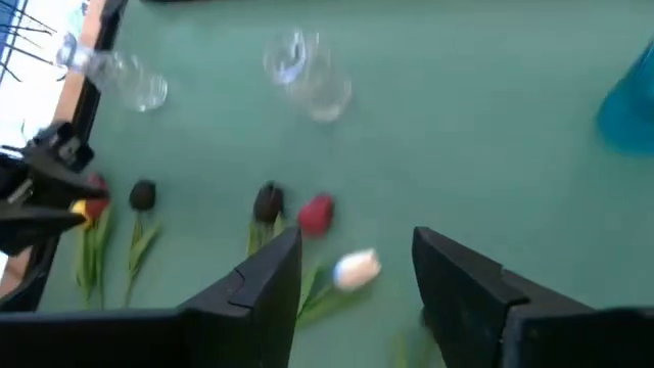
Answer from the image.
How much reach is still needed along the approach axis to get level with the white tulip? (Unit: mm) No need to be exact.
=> 173
